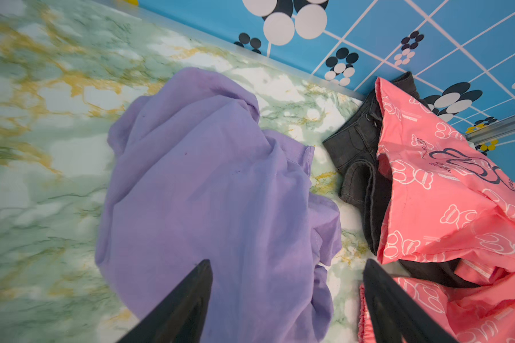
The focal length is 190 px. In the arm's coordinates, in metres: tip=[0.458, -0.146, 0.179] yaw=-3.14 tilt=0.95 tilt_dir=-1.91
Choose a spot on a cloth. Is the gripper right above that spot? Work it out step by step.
Cloth: pixel (208, 177)
Where the gripper would land: (244, 262)
Offset right in the image ≈ -0.035 m
Offset up in the image ≈ 0.074 m
Image right, in the arm's axes = (cos(yaw), sin(yaw)) = (cos(-3.14), sin(-3.14)) = (-1.000, -0.002)
Image up, in the arm's axes = (-sin(yaw), cos(yaw)) = (0.002, -1.000)
Move = offset right × image right + offset up × image up = -0.035 × (-1.000, -0.002) + 0.074 × (0.002, -1.000) = (0.035, -0.074) m
New position = tip + move = (0.458, -0.146) + (0.035, -0.074) = (0.493, -0.220) m
Length of the move = √(0.035² + (-0.074)²) = 0.082 m
Lined up (within 0.02 m)? 0.082 ≥ 0.02, so no
